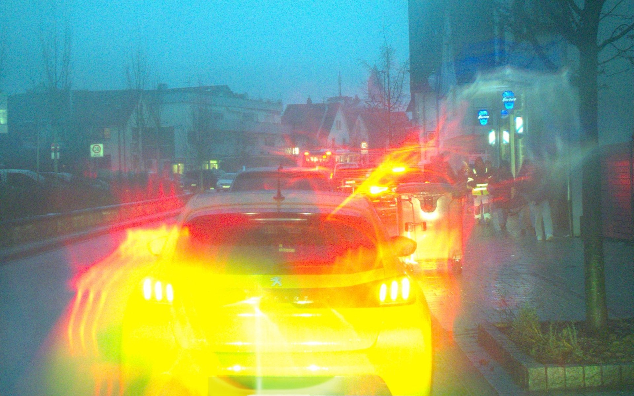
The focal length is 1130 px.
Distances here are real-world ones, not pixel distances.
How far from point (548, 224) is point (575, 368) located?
15.0 meters

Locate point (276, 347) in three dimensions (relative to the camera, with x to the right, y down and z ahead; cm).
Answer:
(-19, 76, 568)

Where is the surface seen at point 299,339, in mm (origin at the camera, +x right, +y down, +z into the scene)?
(-78, 723, 5671)

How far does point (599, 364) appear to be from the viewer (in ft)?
26.4

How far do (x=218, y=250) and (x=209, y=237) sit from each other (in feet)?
1.39

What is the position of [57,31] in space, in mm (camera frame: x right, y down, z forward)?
(-6903, -4336, 30398)

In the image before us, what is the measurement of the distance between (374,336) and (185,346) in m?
0.95

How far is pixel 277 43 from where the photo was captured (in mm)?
5717

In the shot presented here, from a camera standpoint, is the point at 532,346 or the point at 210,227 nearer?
the point at 210,227

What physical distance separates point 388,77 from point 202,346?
31.1 meters

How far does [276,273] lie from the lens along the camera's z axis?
5.74 meters

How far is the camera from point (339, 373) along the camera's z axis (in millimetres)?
5630

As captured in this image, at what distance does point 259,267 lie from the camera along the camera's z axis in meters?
5.79

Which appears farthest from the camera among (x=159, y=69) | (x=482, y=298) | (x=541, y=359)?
(x=159, y=69)

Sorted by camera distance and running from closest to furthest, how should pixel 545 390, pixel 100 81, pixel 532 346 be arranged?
pixel 545 390 → pixel 532 346 → pixel 100 81

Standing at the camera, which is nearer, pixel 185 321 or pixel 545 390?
pixel 185 321

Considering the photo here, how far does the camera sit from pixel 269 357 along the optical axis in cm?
566

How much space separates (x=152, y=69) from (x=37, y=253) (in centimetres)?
2389

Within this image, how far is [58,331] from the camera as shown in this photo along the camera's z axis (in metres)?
10.9

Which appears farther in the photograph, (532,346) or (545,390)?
(532,346)

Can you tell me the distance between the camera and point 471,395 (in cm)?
806

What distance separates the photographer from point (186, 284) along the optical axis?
5.81m

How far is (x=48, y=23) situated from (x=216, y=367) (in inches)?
1030
